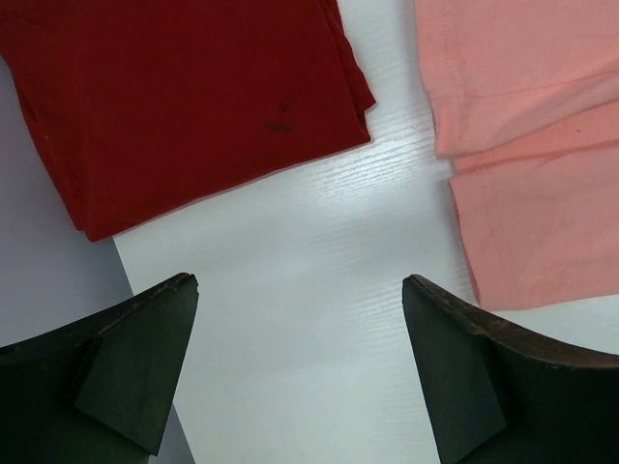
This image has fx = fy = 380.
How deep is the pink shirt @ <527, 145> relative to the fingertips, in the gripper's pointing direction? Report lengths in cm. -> 11.1 cm
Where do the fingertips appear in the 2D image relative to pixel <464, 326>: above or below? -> above
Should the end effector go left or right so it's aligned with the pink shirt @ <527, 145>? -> right
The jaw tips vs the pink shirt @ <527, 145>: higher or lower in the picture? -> lower
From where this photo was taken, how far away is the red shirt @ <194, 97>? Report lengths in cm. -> 26.8 cm
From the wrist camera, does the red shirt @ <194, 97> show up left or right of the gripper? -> left
